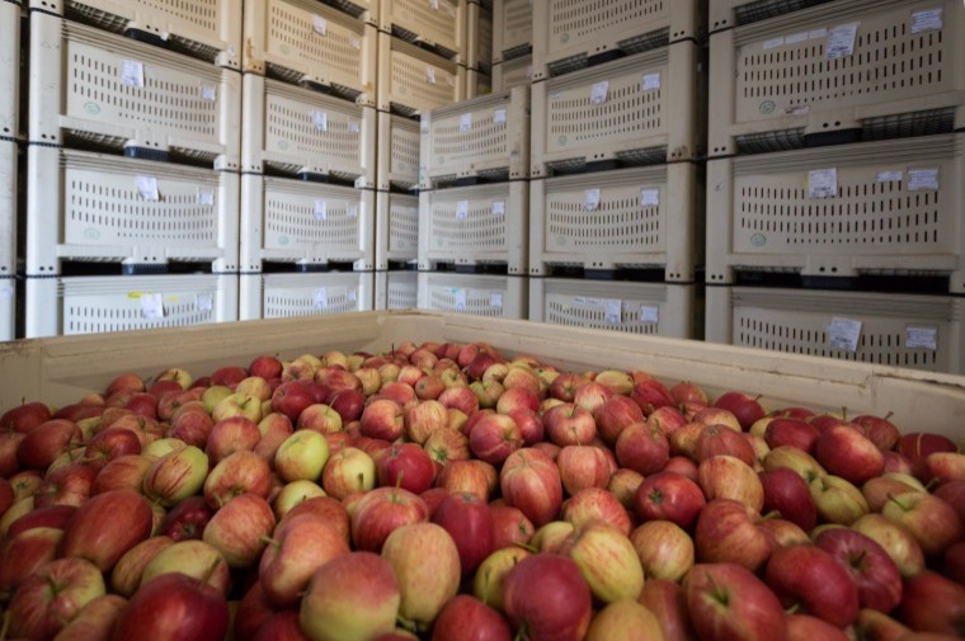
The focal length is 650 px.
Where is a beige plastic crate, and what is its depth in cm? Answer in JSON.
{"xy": [843, 325], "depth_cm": 299.3}
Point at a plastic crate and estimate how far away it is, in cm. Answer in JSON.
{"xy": [127, 302], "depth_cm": 360.4}
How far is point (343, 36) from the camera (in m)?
4.560
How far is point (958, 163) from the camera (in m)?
2.704
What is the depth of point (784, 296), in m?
3.148
